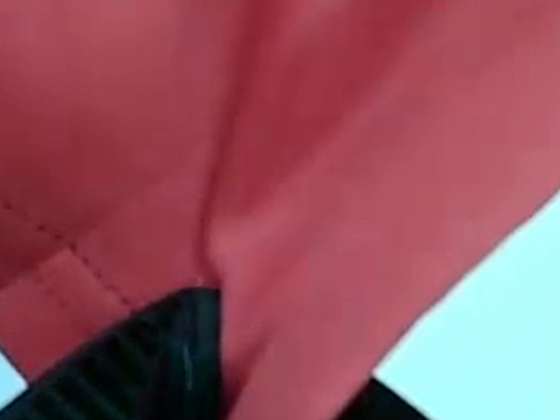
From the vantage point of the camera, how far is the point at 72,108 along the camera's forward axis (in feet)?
0.448

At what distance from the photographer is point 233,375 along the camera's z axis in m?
0.122

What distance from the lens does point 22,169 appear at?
0.140m

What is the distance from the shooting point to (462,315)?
18.5 cm

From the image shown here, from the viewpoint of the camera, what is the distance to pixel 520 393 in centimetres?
20.0

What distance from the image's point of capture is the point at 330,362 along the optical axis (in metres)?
0.113

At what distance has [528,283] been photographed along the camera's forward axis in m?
0.182

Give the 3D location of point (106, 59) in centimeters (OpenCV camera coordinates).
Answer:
(-2.4, -2.1, 13.4)

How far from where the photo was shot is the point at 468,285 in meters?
0.180

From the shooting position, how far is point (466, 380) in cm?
19.5

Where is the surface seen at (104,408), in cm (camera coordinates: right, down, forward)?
(-1.9, 2.1, 10.5)
